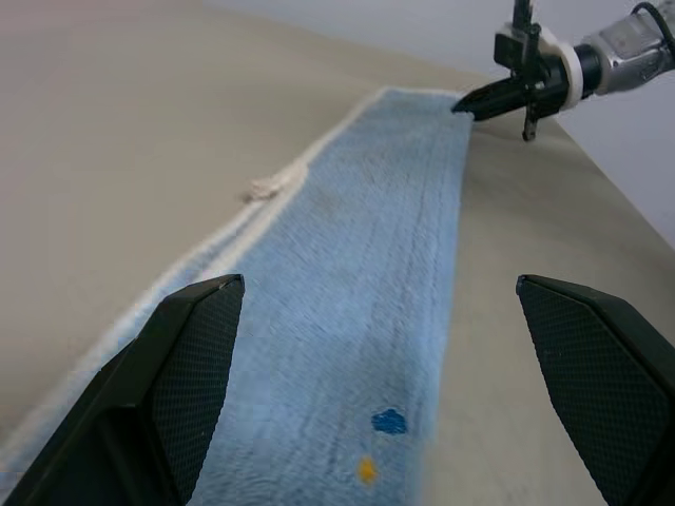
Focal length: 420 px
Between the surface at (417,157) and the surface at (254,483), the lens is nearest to the surface at (254,483).
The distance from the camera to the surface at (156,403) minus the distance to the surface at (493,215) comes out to -9.2 in.
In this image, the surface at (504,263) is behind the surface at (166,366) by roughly 7.3 in.
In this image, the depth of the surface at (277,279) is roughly 7.7 in.
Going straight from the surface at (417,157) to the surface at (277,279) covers 7.7 in.
